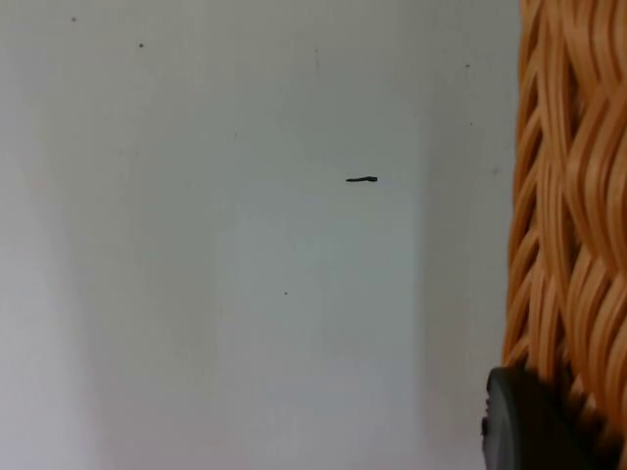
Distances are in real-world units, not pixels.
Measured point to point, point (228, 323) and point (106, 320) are 0.05 m apart.
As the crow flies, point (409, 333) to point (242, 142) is 0.12 m.
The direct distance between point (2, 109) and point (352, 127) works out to 0.12 m.
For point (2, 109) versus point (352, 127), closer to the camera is point (2, 109).
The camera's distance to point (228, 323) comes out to 0.24 m.
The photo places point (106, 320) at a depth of 0.22 m.
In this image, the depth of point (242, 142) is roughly 0.23 m.
